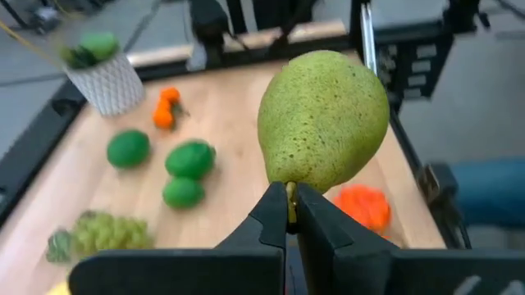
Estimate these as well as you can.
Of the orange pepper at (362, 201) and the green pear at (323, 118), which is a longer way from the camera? the orange pepper
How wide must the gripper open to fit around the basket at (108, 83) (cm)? approximately 12.9cm
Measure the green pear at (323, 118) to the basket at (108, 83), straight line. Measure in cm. approximately 62.0cm
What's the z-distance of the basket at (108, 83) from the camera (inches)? approximately 23.5in
